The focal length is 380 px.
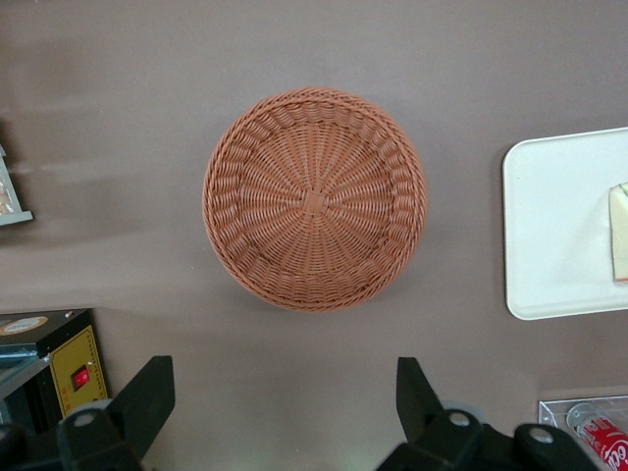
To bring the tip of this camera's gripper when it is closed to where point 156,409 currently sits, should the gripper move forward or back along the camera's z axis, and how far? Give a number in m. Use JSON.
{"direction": "back", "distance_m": 0.030}

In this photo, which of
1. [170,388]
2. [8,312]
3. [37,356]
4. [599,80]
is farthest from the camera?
[8,312]

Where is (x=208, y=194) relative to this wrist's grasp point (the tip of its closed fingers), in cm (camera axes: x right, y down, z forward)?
(-12.9, -11.2, 33.3)

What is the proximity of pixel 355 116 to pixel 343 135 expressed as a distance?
38 millimetres

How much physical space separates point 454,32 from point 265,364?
0.553 metres

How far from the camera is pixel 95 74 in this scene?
522 mm

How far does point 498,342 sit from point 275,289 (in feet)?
1.175

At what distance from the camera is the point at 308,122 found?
512 millimetres

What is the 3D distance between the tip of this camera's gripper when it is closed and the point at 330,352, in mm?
456

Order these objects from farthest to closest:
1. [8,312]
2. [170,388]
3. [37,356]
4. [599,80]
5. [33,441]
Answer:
[8,312]
[599,80]
[37,356]
[170,388]
[33,441]

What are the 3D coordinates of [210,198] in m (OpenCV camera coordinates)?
(-0.139, -0.055, 0.498)

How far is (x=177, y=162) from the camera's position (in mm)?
544

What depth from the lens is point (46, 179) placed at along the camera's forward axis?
0.554 m

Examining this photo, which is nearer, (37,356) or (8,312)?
(37,356)

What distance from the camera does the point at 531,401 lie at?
610 millimetres

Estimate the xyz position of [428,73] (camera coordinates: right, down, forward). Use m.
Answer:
(0.151, -0.226, 0.511)

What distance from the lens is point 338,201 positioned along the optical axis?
0.535m

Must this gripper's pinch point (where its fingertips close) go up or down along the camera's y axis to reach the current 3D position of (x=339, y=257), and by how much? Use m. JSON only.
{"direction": "up", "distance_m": 0.028}

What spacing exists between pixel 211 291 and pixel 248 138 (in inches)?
9.42

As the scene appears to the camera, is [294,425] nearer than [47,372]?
No

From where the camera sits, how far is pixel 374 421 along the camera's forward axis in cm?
62.4

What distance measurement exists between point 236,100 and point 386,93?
205 millimetres

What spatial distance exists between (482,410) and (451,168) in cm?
39.5

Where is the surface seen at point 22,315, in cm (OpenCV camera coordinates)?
(-45.3, 11.5, 58.1)

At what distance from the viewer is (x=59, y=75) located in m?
0.524

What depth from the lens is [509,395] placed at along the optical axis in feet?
1.996

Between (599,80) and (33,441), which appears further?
(599,80)
